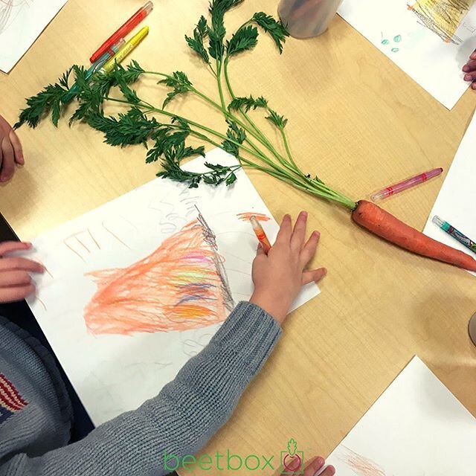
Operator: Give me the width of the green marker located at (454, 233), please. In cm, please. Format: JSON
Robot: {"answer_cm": 1.1}
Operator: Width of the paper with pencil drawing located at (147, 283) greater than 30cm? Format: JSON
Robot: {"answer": false}
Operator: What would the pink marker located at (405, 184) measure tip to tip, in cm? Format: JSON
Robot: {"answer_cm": 10.1}
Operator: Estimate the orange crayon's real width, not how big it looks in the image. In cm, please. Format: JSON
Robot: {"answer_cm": 1.2}
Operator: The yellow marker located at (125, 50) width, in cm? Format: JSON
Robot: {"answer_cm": 1.2}
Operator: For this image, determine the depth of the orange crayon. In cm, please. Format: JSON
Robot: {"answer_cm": 87.7}
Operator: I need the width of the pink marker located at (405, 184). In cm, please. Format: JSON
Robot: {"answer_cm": 1.2}
